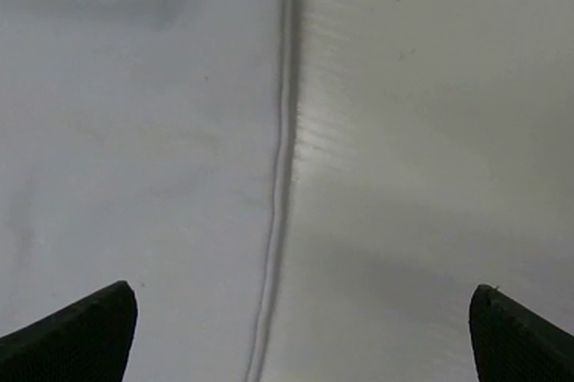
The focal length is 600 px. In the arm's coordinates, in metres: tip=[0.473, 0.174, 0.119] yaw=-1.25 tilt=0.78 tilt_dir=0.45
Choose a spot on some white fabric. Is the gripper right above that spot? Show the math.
White fabric: at (56, 109)
Where the gripper would land: (341, 242)
Error right in the picture ≈ -0.122 m
Error up in the picture ≈ 0.055 m
Picture right, in the arm's axes = (cos(yaw), sin(yaw)) = (cos(-1.25), sin(-1.25)) = (0.315, -0.949)
Picture up, in the arm's axes = (-sin(yaw), cos(yaw)) = (0.949, 0.315)
Move = error right × picture right + error up × picture up = -0.122 × (0.315, -0.949) + 0.055 × (0.949, 0.315) = (0.014, 0.133) m
Target = tip + move = (0.473, 0.174) + (0.014, 0.133) = (0.487, 0.307) m
Distance to move = √(0.014² + 0.133²) = 0.134 m
Lined up (within 0.02 m)? 0.134 ≥ 0.02, so no
